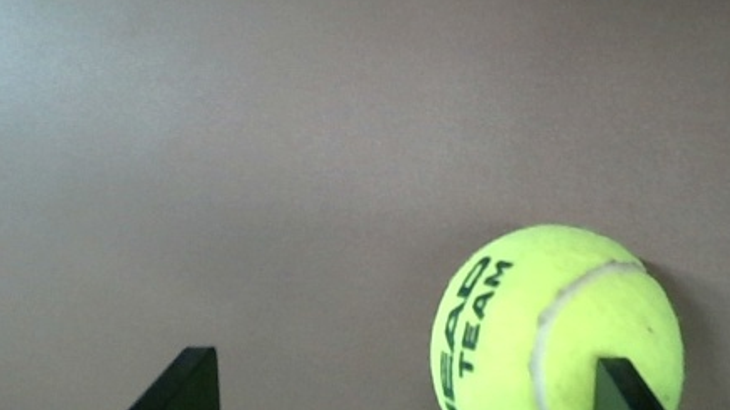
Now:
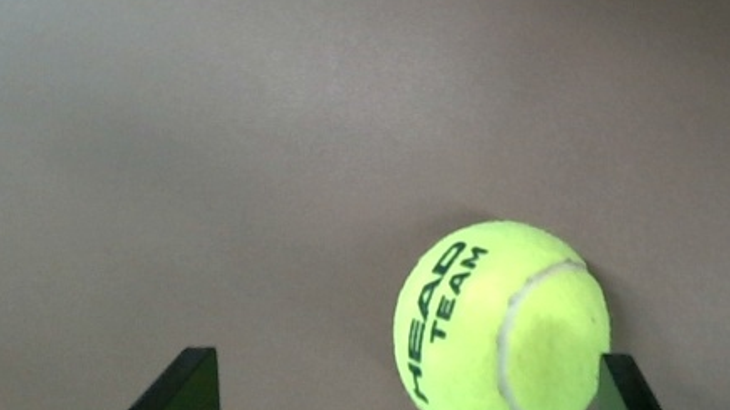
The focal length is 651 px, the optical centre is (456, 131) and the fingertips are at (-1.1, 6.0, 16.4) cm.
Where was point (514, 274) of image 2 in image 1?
[543, 287]
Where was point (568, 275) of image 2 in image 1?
[611, 279]
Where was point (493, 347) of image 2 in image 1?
[526, 376]
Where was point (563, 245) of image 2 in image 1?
[609, 243]
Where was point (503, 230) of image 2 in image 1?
[532, 237]
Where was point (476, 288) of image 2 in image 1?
[500, 309]
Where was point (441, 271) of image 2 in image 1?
[465, 294]
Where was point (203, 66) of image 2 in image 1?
[230, 125]
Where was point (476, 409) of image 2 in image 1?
out of view
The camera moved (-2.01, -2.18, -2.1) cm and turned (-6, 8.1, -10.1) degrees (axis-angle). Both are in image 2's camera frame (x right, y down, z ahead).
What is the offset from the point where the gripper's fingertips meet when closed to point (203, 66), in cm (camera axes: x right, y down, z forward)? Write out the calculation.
In image 1: (230, 125)
Lens distortion: small
Without the rotation = (230, 125) rotated by (6, -8.1, 10.1) degrees = (130, 3)
Parallax in x = 130 - 203 = -73 px
Pixels from centre = 130 - 456 = -326 px
Depth = (focal length * move right - pixels from centre * move ahead) / parallax = (651 * (-2.01) - (-326) * (-2.1)) / (-73) = (-1308.51 - 684.6) / (-73) = -1993.11 / (-73) = 27.3 cm
Right of the camera = (x - centre x) * depth / focal length = (203 - 456) * 27.3 / 651 = -10.6 cm
Down from the camera = (y - centre y) * depth / focal length = (66 - 131) * 27.3 / 651 = -2.7 cm
From the fingertips = (right, down, depth) - fingertips = (-10.6, -2.7, 27.3) - (-1.1, 6.0, 16.4) = (-9.5, -8.7, 10.9) cm
Between the fingers? no
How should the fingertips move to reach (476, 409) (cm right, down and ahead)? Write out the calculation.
In image 1: out of view, so can't triangulate
Depth ≈ 18.5 cm
Right of the camera = (x - centre x) * depth / focal length = (476 - 456) * 18.5 / 651 = 0.6 cm
Down from the camera = (y - centre y) * depth / focal length = (409 - 131) * 18.5 / 651 = 7.9 cm
From the fingertips = (right, down, depth) - fingertips = (0.6, 7.9, 18.5) - (-1.1, 6.0, 16.4) = (1.7, 1.9, 2.1) cm
Between the fingers? no
